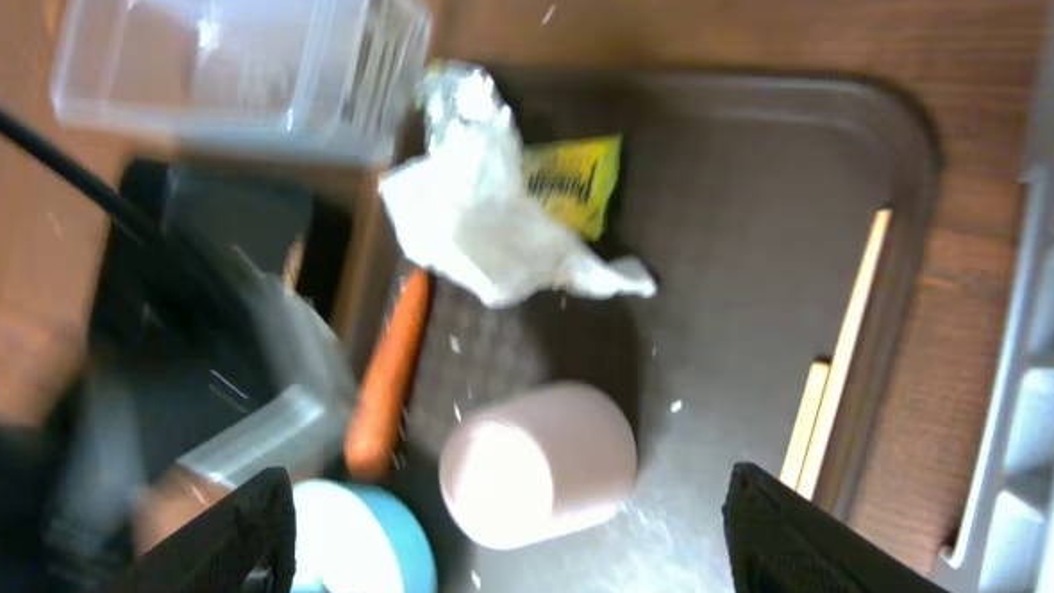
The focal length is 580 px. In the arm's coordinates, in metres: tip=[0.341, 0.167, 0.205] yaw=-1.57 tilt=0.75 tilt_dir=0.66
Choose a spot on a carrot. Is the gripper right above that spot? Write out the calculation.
Carrot: at (374, 427)
Going straight down, the gripper lands at: (737, 430)
Offset right in the image ≈ -0.210 m
Offset up in the image ≈ -0.007 m
Image right, in the arm's axes = (cos(yaw), sin(yaw)) = (cos(-1.57), sin(-1.57)) = (0.001, -1.000)
Image up, in the arm's axes = (-sin(yaw), cos(yaw)) = (1.000, 0.001)
Move = offset right × image right + offset up × image up = -0.210 × (0.001, -1.000) + (-0.007) × (1.000, 0.001) = (-0.007, 0.210) m
New position = tip + move = (0.341, 0.167) + (-0.007, 0.210) = (0.334, 0.377) m
Distance to move = √((-0.007)² + 0.210²) = 0.210 m
Lined up (within 0.02 m)? 0.210 ≥ 0.02, so no
